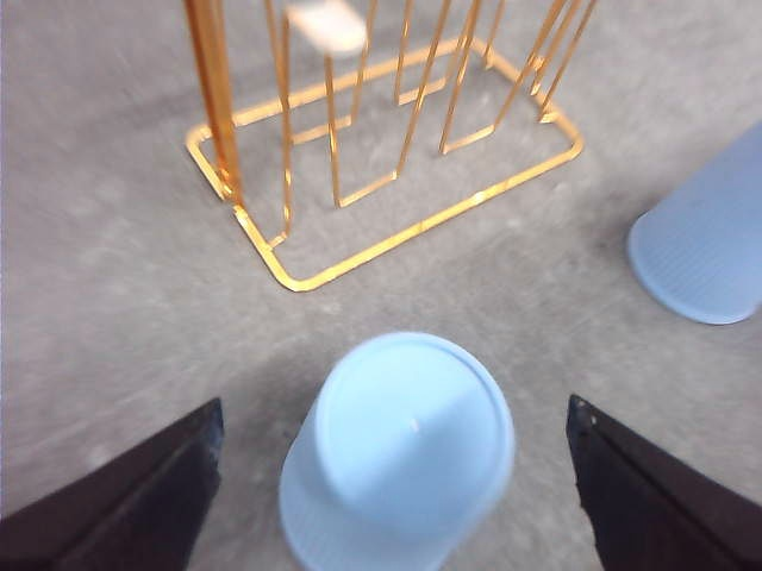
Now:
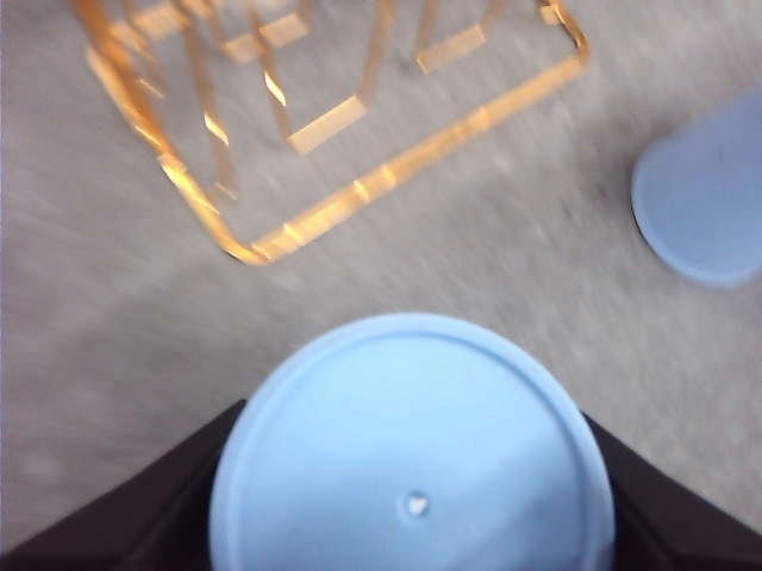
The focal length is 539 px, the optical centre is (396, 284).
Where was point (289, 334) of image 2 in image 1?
[332, 352]
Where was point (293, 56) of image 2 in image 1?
[343, 145]
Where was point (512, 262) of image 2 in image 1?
[527, 300]
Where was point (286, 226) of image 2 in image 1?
[332, 267]
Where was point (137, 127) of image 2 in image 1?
[219, 191]
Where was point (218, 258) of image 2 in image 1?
[275, 289]
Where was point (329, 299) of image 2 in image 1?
[367, 324]
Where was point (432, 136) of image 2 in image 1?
[455, 202]
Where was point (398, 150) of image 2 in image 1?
[426, 212]
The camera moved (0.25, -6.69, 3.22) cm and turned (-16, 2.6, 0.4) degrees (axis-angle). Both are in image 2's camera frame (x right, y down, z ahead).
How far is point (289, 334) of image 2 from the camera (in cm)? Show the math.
In image 1: (332, 352)
Lens distortion: small
Without the rotation = (332, 352) rotated by (16, -2.6, -0.4) degrees = (307, 201)
Disparity in y = 201 - 334 = -133 px
Pixels from centre = 201 - 284 = -83 px
Depth = (focal length * move down - pixels from centre * move ahead) / disparity = (539 * (-6.69) - (-83) * 3.22) / (-133) = (-3605.91 - (-267.26)) / (-133) = -3338.65 / (-133) = 25.1 cm
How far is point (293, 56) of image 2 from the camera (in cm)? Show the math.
In image 1: (343, 145)
Lens distortion: small
Without the rotation = (343, 145) rotated by (16, -2.6, -0.4) degrees = (308, -34)
Disparity in y = -34 - 56 = -90 px
Pixels from centre = -34 - 284 = -318 px
Depth = (focal length * move down - pixels from centre * move ahead) / disparity = (539 * (-6.69) - (-318) * 3.22) / (-90) = (-3605.91 - (-1023.96)) / (-90) = -2581.95 / (-90) = 28.7 cm
